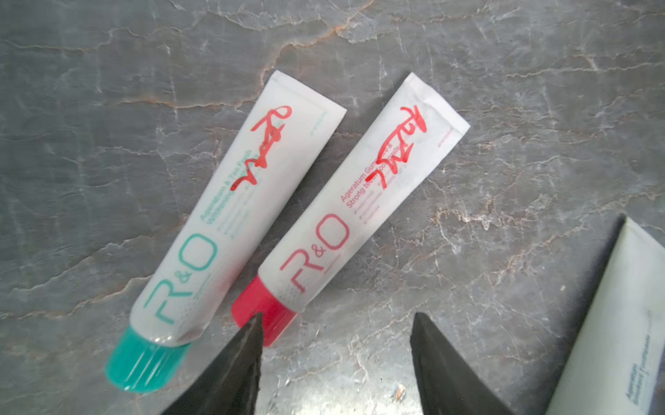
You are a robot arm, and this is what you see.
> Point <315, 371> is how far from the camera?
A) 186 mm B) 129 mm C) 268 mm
B
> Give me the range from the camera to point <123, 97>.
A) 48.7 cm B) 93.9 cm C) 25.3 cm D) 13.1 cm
D
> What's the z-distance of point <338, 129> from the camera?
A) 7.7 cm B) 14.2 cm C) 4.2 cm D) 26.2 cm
B
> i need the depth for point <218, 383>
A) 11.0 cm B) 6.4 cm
B
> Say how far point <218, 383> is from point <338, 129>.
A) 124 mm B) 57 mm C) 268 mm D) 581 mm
A
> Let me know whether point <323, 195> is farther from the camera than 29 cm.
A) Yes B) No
B
